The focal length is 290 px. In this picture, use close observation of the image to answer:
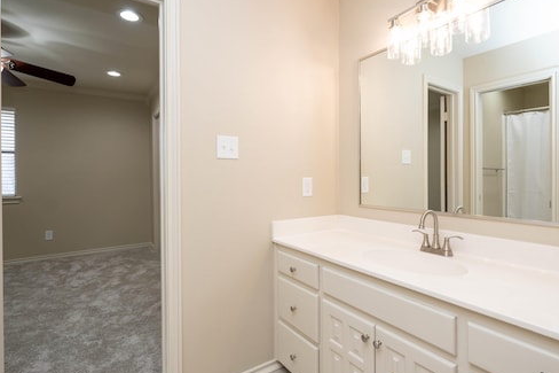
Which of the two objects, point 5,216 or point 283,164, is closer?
point 283,164

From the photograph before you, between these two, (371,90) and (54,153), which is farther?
(54,153)

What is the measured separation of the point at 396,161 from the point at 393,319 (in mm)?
985

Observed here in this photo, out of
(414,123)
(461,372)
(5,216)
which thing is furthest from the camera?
(5,216)

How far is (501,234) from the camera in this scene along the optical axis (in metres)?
1.26

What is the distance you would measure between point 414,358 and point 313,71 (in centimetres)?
170

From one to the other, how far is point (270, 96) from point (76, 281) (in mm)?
3212

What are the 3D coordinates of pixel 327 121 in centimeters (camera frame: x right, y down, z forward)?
(34, -47, 202)

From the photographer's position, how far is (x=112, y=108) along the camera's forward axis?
15.0ft

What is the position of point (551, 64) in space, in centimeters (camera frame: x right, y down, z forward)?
(109, -49, 112)

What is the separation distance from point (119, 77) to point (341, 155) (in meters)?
3.36

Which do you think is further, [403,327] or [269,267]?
[269,267]

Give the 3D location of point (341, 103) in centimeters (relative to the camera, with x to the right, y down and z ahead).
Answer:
(46, -60, 205)

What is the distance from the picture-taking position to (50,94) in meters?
4.14

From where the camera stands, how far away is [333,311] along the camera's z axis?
133cm

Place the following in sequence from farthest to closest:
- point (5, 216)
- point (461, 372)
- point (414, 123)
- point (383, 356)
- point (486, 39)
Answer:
1. point (5, 216)
2. point (414, 123)
3. point (486, 39)
4. point (383, 356)
5. point (461, 372)

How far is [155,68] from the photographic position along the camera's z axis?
351 cm

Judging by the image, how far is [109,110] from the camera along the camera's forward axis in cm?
455

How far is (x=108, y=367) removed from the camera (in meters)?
1.83

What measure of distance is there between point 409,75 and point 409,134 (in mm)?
342

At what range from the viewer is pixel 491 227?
50.8 inches

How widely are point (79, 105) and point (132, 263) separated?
2499mm

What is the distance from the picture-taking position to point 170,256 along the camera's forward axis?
1.45 meters
